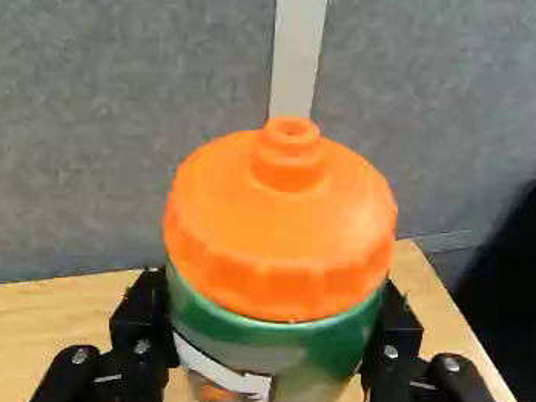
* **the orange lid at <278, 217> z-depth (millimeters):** 89
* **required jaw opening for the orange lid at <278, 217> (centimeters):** 6
